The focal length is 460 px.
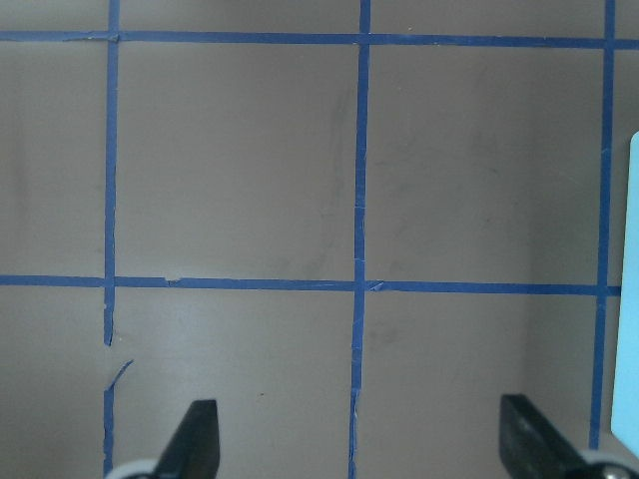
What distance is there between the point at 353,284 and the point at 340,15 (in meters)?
0.260

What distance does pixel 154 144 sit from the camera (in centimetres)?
45.1

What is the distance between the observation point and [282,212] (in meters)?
0.453

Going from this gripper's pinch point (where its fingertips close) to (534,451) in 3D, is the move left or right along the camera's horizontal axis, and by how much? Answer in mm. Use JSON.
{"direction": "right", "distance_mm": 44}

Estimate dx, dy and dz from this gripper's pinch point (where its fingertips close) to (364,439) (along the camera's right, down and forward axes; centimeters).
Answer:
(3.1, 14.1, 30.2)

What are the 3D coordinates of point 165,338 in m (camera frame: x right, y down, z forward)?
(-0.155, 0.098, 0.460)

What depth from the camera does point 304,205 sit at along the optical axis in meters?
0.452

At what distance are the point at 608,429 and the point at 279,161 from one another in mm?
421

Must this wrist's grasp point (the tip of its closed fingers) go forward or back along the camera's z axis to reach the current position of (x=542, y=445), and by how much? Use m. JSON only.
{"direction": "back", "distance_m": 0.044}

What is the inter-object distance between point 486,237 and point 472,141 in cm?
9.4

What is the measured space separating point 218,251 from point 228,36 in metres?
0.208

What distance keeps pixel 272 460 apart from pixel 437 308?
8.81 inches

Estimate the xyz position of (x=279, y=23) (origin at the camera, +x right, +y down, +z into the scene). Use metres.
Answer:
(-0.041, -0.208, 0.445)

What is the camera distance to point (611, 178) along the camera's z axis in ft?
1.473

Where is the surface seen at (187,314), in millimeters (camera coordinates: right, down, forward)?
(-133, 74, 458)

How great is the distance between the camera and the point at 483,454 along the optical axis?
18.18 inches

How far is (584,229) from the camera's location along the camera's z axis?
1.480 feet

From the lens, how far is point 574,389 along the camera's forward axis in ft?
1.503

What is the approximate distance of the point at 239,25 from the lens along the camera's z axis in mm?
446

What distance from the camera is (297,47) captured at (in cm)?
44.6

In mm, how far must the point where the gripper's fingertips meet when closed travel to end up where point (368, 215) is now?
305

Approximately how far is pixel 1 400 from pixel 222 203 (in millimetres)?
300
